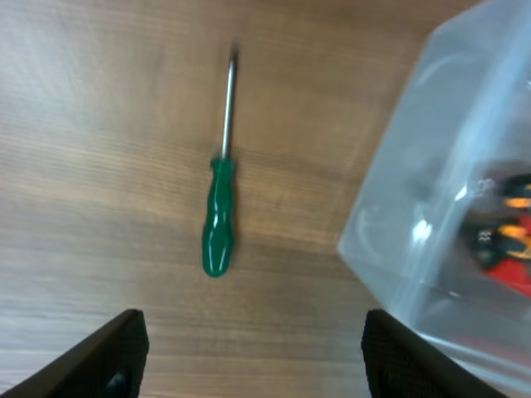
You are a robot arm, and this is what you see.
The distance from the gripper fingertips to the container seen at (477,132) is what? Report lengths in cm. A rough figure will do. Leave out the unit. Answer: 22
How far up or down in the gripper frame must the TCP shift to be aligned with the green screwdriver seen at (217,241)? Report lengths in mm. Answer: 43 down
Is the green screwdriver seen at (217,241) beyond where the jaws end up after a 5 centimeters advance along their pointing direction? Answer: Yes.
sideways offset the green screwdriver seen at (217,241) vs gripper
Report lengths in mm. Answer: 24 to the left
